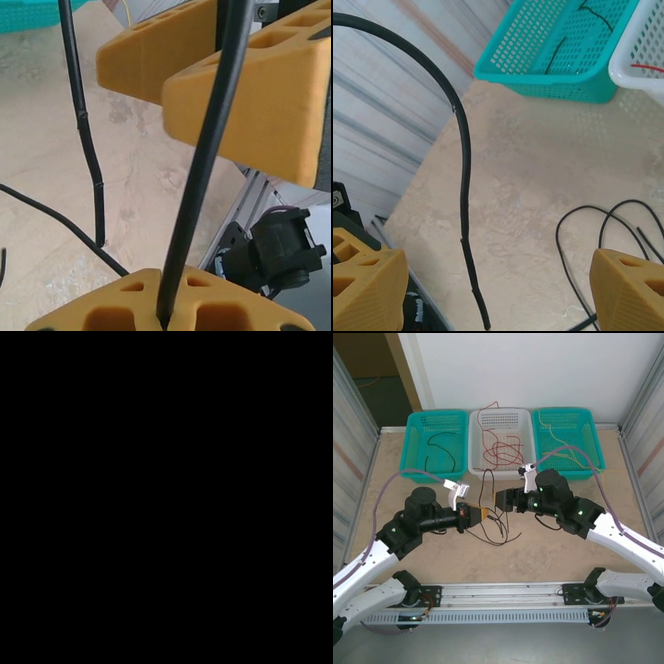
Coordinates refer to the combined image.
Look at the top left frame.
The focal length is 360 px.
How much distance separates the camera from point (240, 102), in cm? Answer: about 8.3 centimeters
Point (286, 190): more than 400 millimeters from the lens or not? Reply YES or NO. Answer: YES
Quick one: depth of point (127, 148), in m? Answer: about 0.530 meters
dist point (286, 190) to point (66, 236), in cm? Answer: about 54.0 centimeters
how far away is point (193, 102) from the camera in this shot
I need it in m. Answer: about 0.085 meters
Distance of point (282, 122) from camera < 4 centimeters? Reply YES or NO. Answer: NO
